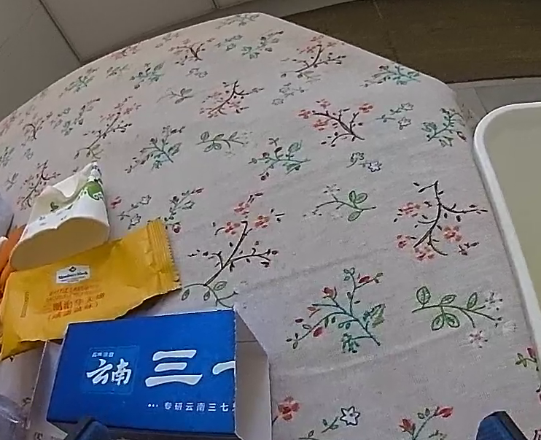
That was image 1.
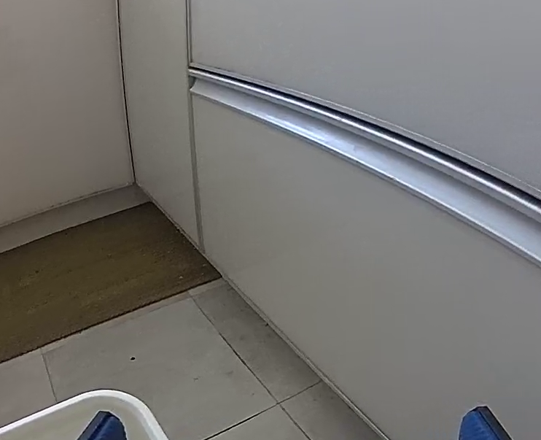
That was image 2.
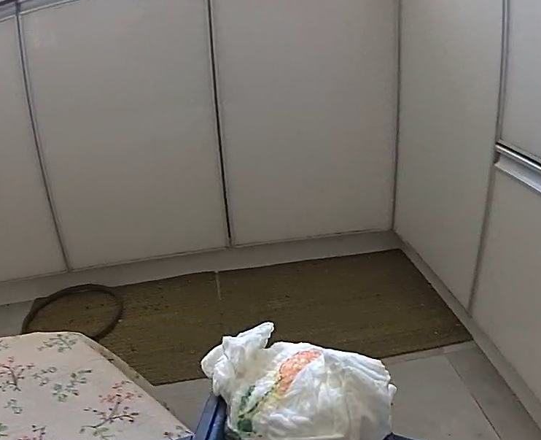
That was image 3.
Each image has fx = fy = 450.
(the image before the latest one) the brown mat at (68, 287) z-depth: 842 mm
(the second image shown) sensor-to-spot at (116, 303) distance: 799 mm
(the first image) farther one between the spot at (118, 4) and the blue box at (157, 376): The spot at (118, 4)
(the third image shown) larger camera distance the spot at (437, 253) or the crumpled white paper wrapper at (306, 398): The spot at (437, 253)
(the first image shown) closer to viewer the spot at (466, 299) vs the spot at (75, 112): The spot at (466, 299)
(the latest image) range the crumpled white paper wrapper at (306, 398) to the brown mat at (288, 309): 880 mm
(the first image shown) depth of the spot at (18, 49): 860 mm
